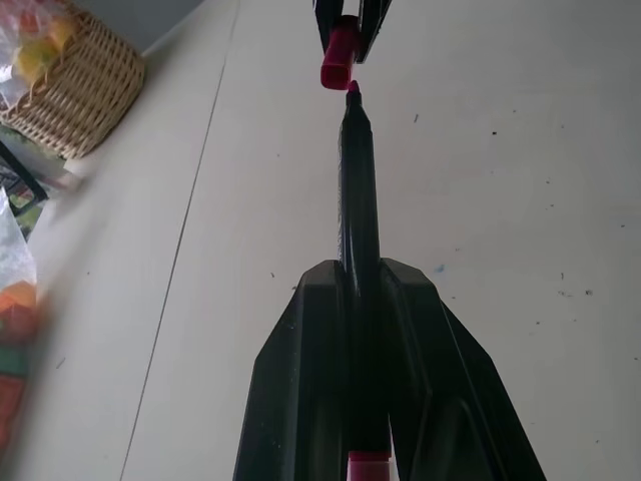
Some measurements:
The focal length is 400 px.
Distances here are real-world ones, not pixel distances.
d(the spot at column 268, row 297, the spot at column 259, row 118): 15.0 cm
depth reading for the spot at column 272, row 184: 24.2 cm
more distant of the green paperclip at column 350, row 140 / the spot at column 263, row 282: Green paperclip not visible
